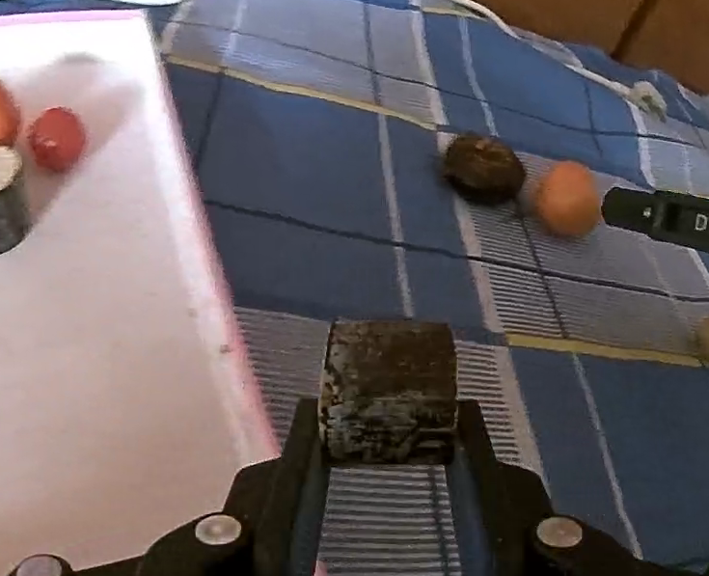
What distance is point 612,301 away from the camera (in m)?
0.29

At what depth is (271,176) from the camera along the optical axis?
26.8 centimetres

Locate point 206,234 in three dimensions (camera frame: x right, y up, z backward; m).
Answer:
(-0.048, 0.017, -0.187)

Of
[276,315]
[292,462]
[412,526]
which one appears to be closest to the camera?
[292,462]

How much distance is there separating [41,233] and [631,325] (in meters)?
0.27

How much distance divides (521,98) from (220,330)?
31.5cm

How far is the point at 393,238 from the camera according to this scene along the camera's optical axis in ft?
0.88

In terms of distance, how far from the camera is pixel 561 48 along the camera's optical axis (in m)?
0.51

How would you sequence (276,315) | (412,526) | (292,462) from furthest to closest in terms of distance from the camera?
(276,315) → (412,526) → (292,462)

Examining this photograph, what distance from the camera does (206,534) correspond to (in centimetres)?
7.5

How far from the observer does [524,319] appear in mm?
257

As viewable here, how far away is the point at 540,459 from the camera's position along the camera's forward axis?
20.7cm

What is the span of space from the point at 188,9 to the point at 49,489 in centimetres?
31.4

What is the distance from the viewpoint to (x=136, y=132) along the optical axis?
0.25 m

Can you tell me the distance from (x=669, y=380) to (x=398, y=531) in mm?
167

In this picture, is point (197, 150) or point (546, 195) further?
point (546, 195)

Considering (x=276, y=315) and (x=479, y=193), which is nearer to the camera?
(x=276, y=315)

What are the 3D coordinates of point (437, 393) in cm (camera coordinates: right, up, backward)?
(1.5, -1.9, -10.5)

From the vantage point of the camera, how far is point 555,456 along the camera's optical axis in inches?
8.25

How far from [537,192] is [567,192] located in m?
0.02

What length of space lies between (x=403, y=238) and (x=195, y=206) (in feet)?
0.35

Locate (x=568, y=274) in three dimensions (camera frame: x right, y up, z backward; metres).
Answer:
(0.109, 0.006, -0.289)

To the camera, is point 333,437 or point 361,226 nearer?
point 333,437
